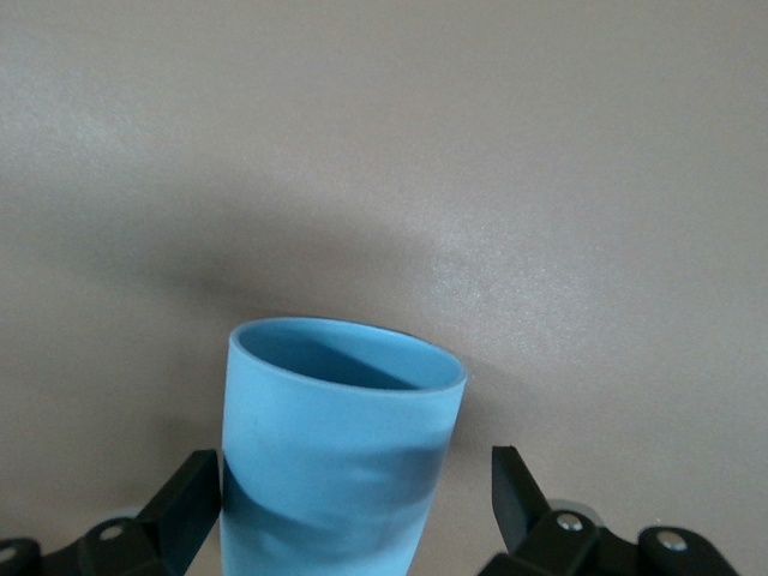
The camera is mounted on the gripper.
Along the gripper frame's vertical axis, how far is the light-blue cup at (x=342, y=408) from where the gripper points? I need it in m. No need to be exact. up by 0.03 m
Report the depth value at the light-blue cup. I need it in m. No need to be exact. 0.12 m
